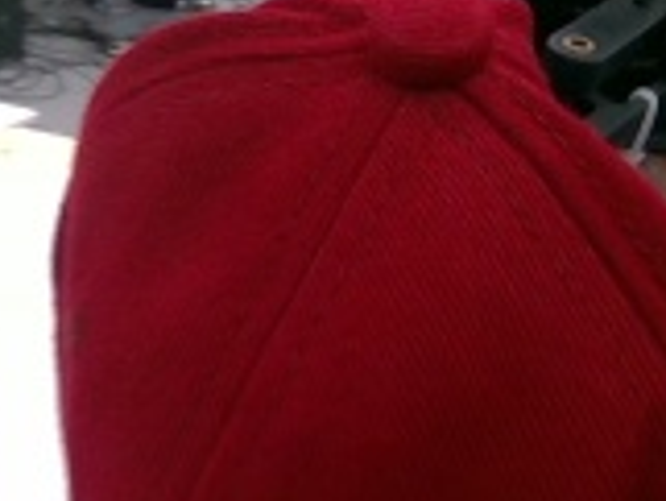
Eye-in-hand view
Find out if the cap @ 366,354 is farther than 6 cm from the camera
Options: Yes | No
Yes

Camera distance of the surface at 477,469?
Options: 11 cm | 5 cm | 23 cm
11 cm

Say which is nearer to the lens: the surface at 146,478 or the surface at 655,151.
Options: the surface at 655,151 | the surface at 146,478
the surface at 146,478

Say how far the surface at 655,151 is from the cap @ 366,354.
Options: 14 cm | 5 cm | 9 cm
9 cm

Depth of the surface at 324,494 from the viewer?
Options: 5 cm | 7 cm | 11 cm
11 cm

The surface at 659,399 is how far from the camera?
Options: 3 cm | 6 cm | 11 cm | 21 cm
11 cm

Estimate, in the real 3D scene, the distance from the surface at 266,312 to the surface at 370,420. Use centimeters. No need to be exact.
2 cm

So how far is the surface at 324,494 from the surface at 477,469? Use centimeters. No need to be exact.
2 cm

